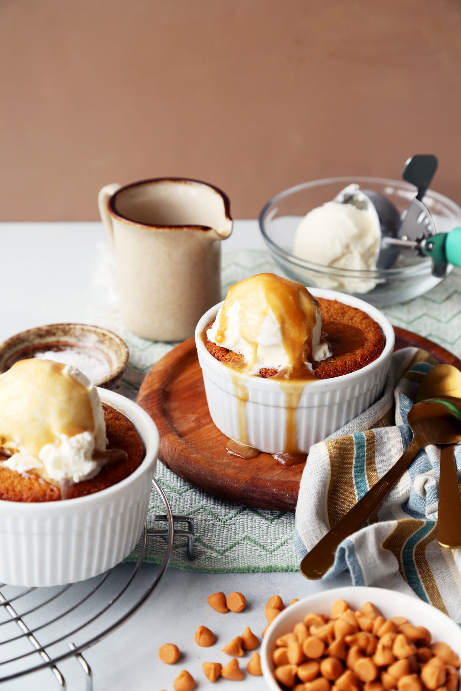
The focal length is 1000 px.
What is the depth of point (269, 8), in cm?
76.4
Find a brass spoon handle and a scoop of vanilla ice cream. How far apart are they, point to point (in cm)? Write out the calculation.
Brass spoon handle: at (356, 517), depth ≈ 45.0 cm
Scoop of vanilla ice cream: at (271, 325), depth ≈ 48.0 cm
Offset in the image plane ≈ 9.5 cm
Depth offset = 48.0 - 45.0 = 3.0 cm
Total distance = sqrt(offset in the image plane^2 + depth offset^2) = sqrt(9.5^2 + 3.0^2) = 10.0 cm
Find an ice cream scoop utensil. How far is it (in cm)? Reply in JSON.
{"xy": [420, 172], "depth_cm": 70.7}
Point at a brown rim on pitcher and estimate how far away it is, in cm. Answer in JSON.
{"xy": [165, 180], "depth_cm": 63.8}
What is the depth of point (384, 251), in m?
0.68
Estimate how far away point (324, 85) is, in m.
0.80
